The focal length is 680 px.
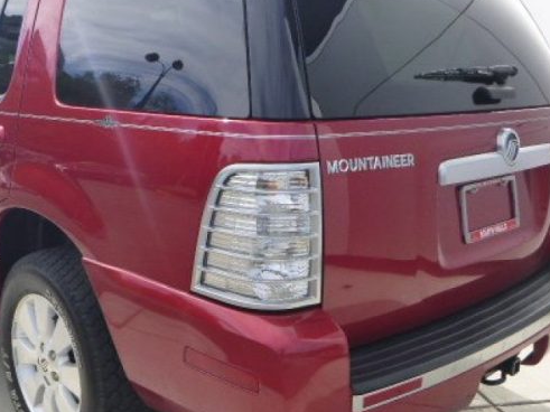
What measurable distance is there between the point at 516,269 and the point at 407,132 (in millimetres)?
848

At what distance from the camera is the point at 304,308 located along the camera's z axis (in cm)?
181

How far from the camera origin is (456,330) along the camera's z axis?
7.28ft

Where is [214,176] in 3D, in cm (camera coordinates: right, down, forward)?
(-16, -8, 180)

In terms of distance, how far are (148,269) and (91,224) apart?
1.01ft

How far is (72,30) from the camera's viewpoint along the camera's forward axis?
237 centimetres

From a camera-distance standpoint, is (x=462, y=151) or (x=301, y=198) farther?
(x=462, y=151)

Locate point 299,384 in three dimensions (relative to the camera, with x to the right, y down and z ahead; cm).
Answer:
(6, 45, 172)

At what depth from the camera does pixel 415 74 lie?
2.14 m

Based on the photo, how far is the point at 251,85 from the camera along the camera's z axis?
181cm

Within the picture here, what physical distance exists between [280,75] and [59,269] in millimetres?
1113

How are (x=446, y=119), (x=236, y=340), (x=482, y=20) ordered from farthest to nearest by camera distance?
(x=482, y=20), (x=446, y=119), (x=236, y=340)

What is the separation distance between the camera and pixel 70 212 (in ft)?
7.28

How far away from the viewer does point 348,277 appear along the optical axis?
189cm

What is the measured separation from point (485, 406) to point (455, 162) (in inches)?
63.8

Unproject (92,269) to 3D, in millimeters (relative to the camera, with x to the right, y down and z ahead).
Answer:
(-596, 207, 2165)

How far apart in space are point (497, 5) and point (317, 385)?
67.4 inches

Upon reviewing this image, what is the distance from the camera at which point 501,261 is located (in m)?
2.41

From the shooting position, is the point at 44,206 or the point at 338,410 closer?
the point at 338,410

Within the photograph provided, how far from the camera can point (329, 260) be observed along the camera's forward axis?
1831mm

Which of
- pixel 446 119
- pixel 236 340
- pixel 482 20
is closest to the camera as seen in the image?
pixel 236 340

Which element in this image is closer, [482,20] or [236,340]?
[236,340]

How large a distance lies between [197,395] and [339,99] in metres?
0.93
